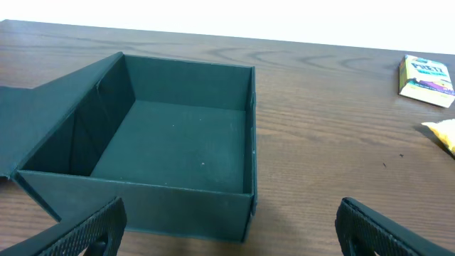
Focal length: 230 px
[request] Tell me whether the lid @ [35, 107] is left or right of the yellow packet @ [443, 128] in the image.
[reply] left
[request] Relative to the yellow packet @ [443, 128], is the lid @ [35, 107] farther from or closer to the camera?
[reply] closer
